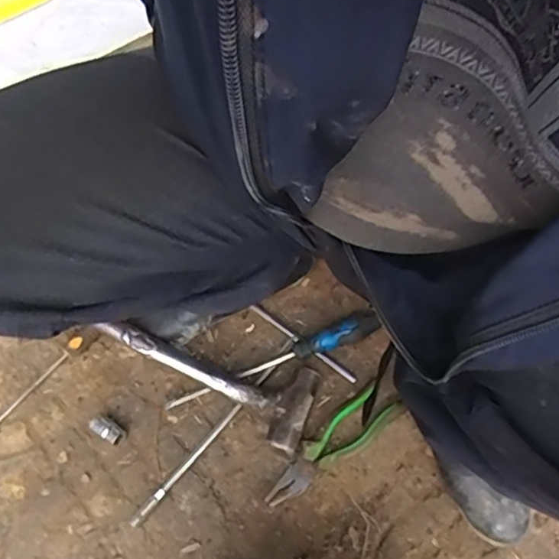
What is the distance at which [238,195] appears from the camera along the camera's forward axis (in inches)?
19.21

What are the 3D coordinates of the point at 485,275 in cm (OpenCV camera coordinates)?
(12.2, -0.2, 34.5)

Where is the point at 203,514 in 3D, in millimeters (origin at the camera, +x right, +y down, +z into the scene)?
(-85, 263, 654)

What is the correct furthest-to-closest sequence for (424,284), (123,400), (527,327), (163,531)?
1. (123,400)
2. (163,531)
3. (424,284)
4. (527,327)

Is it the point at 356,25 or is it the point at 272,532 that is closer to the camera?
the point at 356,25

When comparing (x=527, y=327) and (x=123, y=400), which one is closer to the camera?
(x=527, y=327)

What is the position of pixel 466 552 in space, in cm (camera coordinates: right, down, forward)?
(20.2, 29.6, 62.5)

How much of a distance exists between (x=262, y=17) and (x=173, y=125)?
323 mm

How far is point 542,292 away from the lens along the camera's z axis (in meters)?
0.229

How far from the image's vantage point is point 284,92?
161mm

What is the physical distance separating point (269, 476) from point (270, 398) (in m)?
0.089

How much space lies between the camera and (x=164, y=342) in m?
0.712

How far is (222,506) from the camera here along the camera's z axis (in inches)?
25.92

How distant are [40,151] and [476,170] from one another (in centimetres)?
29.1

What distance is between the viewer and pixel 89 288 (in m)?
0.446

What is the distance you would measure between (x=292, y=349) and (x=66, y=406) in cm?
28.4

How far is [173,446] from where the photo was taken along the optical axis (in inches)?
27.16

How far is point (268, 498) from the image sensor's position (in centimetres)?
65.1

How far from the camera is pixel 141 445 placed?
69.3cm

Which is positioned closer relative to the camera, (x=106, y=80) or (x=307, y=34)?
(x=307, y=34)

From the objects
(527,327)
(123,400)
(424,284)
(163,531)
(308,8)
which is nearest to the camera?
(308,8)

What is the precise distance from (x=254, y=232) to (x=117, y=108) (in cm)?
14.8

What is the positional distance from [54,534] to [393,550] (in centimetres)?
37.2
